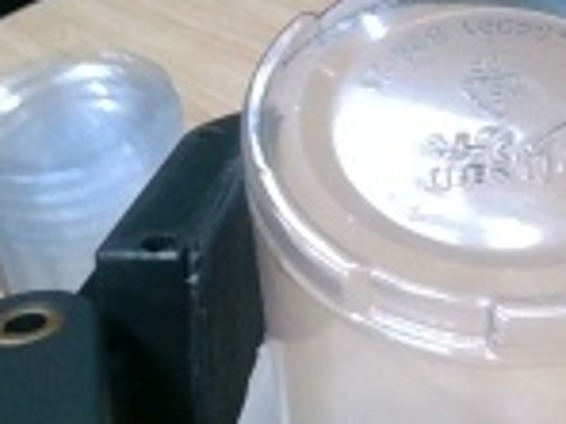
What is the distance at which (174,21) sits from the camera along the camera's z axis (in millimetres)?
584

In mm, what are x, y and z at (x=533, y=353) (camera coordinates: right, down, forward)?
(20, 11, 66)

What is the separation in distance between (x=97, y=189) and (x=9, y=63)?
1.373ft

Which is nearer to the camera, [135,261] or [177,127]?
[135,261]

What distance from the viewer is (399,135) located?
75 mm

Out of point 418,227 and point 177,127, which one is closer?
point 418,227

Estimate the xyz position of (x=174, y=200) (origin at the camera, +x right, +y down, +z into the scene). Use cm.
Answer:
(-1.0, -0.1, 7.8)

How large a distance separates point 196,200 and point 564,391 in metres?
0.036

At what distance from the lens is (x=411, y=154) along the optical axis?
0.073 meters

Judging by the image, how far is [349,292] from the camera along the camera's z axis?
0.068 meters

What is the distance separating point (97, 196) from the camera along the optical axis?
0.611 feet

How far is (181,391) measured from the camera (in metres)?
0.075

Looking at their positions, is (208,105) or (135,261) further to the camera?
(208,105)

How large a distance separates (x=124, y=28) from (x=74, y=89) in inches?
15.88

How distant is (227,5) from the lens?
0.591 meters

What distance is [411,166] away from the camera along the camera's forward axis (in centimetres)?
7.3

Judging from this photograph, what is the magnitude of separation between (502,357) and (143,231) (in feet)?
0.105
